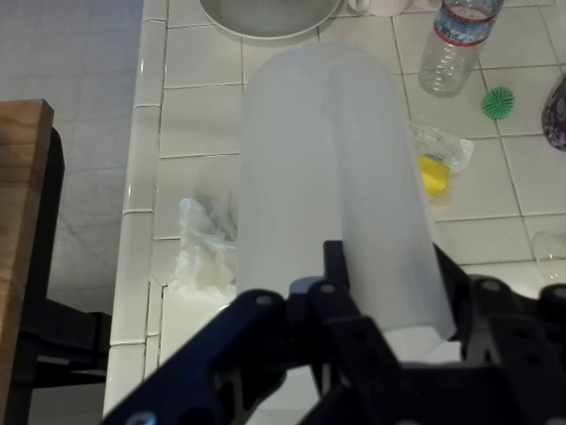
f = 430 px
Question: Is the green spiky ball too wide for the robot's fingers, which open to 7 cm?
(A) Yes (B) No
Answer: (B) No

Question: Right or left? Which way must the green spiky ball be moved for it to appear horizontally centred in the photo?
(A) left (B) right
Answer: (A) left

